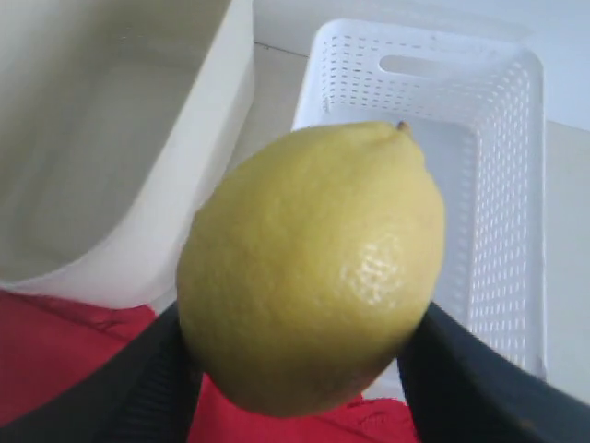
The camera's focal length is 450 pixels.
How much jaw opening does the lemon at (308,271) require?
a. 4.1 cm
b. 6.5 cm
b
camera to the lemon at (308,271) distance pls
a. 8.3 cm
b. 4.3 cm
a
